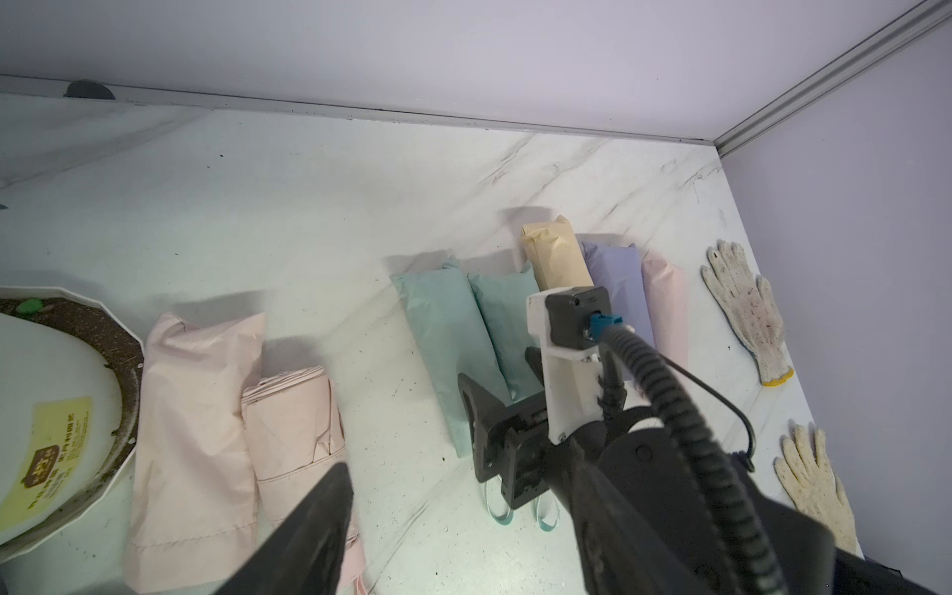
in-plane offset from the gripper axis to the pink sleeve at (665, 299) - 0.25 metres right, 0.11 metres down.
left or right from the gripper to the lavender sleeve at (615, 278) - Right.
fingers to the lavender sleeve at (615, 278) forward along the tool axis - 0.32 metres.
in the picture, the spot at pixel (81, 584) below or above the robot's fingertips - Below.
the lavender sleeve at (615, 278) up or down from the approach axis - Down.
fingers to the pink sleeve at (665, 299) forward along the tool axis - 0.32 metres.
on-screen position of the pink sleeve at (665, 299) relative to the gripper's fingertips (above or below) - Above.
